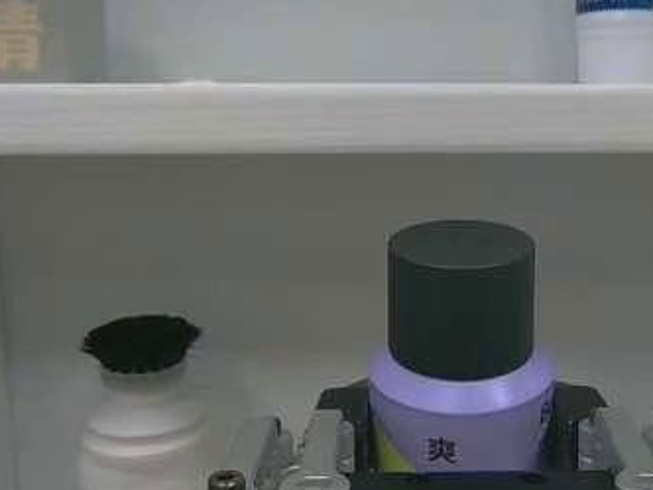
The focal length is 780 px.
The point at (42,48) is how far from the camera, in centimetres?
Looks like 23.2 centimetres.
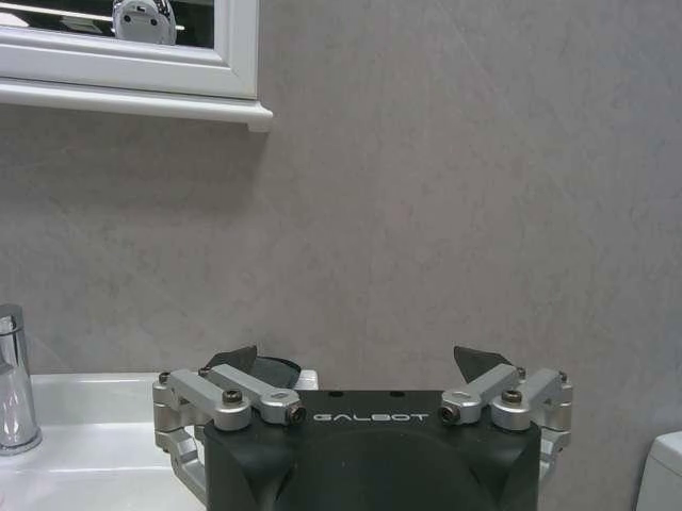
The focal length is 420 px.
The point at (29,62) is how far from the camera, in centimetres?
Looks like 44.0 centimetres.
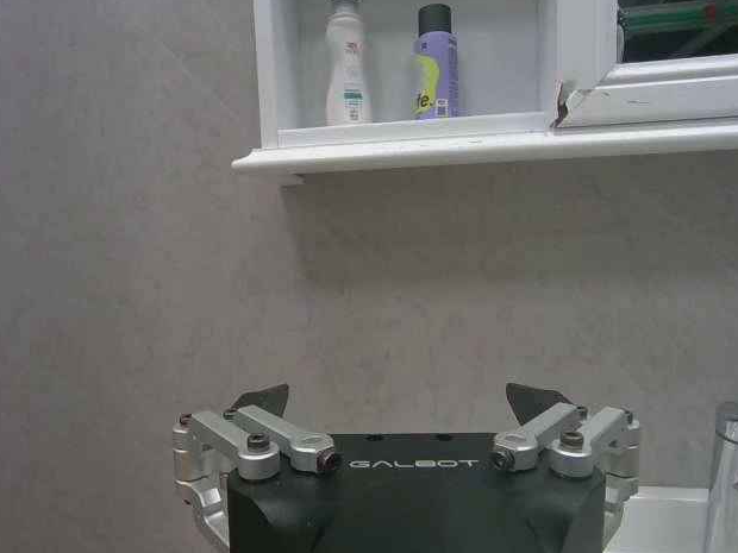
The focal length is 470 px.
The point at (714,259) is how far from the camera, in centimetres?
Looks like 49.3 centimetres.
